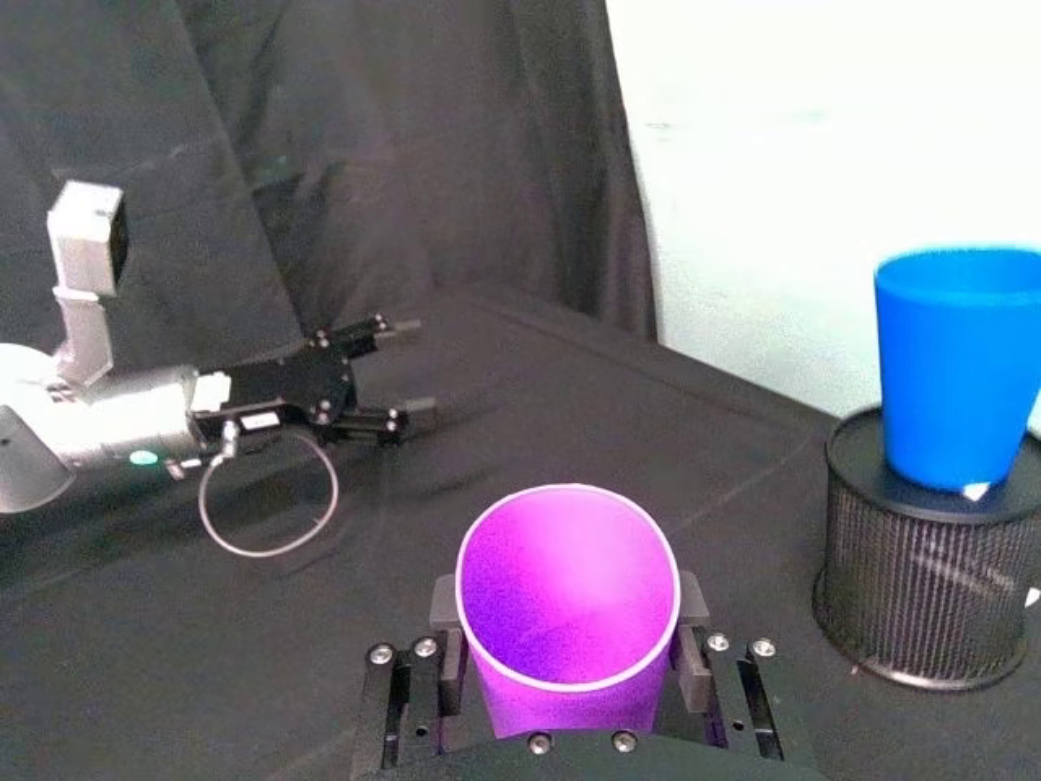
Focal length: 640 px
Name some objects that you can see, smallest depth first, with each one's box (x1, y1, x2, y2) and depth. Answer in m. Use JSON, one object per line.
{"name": "blue cup", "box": [875, 247, 1041, 491], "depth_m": 0.212}
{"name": "black mesh container", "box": [813, 408, 1041, 690], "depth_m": 0.254}

